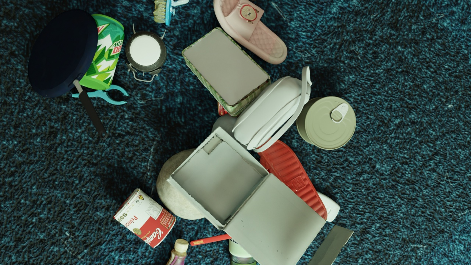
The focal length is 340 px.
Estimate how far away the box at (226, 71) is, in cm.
74.9
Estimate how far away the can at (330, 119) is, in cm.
83.7
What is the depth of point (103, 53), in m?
0.689
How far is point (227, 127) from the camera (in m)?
0.805
